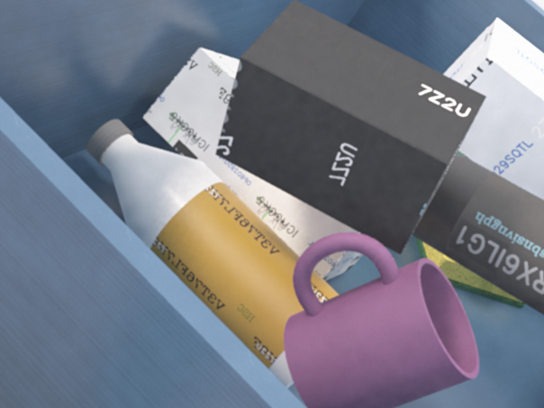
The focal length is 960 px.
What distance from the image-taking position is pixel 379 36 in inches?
36.85

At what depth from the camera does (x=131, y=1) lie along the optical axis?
56.8cm

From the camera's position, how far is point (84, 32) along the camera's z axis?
55.3 centimetres

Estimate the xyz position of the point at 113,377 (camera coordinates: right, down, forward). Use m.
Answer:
(-0.067, 0.073, 0.404)

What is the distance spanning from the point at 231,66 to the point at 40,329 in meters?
0.320

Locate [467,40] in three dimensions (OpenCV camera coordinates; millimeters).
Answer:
(181, -151, 892)

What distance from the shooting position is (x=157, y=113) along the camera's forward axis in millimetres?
670

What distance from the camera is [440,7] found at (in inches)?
35.24

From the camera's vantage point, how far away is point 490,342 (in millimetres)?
766

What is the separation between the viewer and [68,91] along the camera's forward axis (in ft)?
1.940

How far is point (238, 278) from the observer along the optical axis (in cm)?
58.4

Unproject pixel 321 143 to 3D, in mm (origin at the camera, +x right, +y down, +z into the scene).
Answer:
(27, -32, 516)

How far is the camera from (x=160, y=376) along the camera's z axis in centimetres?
38.9

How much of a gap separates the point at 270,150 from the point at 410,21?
42.5cm
